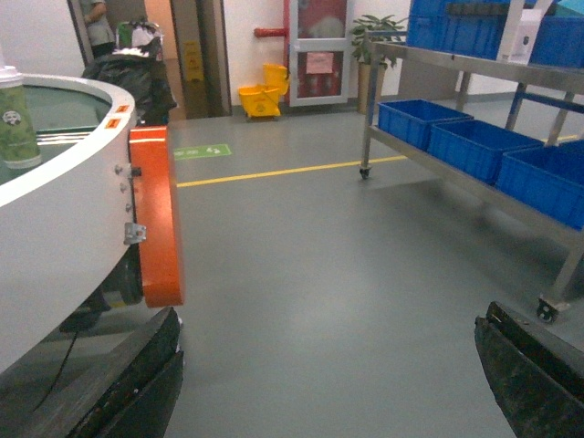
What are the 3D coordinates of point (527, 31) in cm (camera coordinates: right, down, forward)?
(89.6, -78.0, 145.1)

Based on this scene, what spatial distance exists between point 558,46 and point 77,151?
1742 millimetres

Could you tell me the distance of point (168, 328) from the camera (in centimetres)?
9.4

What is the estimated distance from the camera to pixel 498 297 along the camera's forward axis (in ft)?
5.163

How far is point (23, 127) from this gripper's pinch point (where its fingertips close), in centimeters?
82.1

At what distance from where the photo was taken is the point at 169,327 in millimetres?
95

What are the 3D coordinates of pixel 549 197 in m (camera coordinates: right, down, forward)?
(0.944, -0.118, 1.393)

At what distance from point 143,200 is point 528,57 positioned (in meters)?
1.565

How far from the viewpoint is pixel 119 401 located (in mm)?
73

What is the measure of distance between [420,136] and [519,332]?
2089 mm

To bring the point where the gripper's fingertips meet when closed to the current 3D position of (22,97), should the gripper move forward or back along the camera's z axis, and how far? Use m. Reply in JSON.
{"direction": "forward", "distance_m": 0.578}

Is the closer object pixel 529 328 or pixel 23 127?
pixel 529 328

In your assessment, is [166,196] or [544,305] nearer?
[166,196]

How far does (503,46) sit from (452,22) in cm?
39.5

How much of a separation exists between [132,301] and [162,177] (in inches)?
12.03

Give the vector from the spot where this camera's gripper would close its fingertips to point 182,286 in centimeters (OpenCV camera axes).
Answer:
(-30.5, 12.5, 83.0)

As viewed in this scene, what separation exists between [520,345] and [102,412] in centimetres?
8.9

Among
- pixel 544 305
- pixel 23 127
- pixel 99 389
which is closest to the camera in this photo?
pixel 99 389

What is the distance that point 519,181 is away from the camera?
1502 millimetres

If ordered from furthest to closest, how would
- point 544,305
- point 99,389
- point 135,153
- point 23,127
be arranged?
1. point 544,305
2. point 135,153
3. point 23,127
4. point 99,389

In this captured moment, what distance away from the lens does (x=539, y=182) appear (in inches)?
55.92

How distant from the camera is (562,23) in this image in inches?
56.45

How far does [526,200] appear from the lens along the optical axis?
1.488 meters

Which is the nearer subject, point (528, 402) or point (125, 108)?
point (528, 402)

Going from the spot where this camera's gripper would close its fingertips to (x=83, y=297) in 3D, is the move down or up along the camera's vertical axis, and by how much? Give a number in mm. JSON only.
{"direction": "down", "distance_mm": 106}

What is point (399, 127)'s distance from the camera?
217.3 centimetres

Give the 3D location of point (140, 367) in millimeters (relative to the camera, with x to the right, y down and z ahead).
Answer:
(-34, 30, 79)
